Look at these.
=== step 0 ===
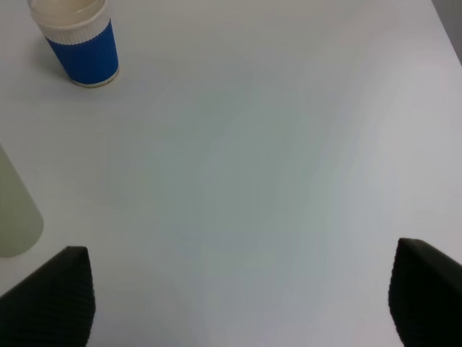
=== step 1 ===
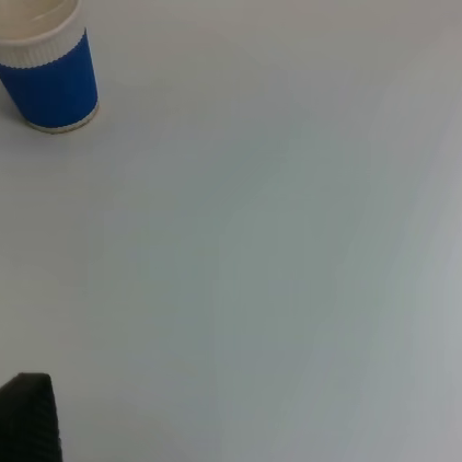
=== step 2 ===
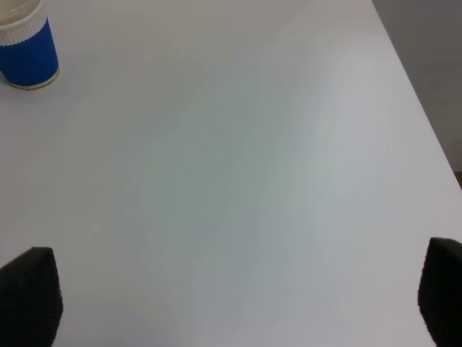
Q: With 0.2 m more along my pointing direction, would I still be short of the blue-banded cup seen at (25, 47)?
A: Yes.
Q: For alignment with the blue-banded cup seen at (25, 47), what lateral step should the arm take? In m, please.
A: left 0.197
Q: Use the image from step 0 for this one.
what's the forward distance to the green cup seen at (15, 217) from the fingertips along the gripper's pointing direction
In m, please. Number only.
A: 0.210
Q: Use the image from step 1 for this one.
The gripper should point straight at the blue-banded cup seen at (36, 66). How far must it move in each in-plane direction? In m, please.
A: left 0.151, up 0.030
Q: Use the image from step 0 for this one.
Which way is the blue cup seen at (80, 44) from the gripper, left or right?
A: left
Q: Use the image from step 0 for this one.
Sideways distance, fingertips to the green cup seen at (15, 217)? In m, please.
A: left 0.173
